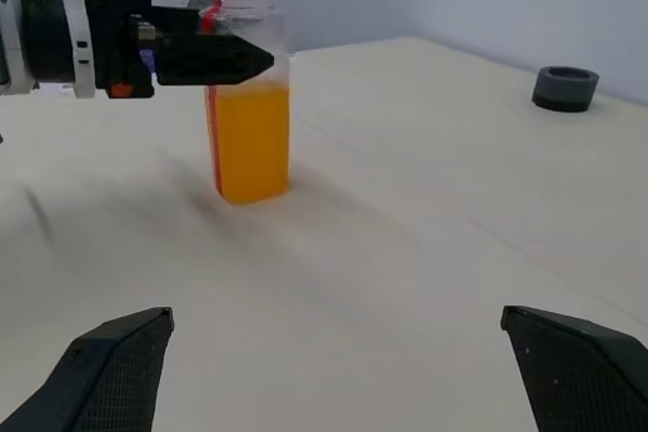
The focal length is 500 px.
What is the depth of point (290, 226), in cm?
37.6
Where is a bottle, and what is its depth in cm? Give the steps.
Pixel: (247, 113)
Edge pixels: (206, 90), (288, 87)
Apparent span = √((288 − 206)² + (90 − 87)²) = 82 px
True span ≈ 5.9 cm
Depth = focal length × true span ÷ apparent span = 500 × 5.9 ÷ 82 = 36.0 cm
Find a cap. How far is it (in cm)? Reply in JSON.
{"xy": [563, 88], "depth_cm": 55.0}
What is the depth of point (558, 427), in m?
0.08
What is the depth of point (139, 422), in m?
0.08
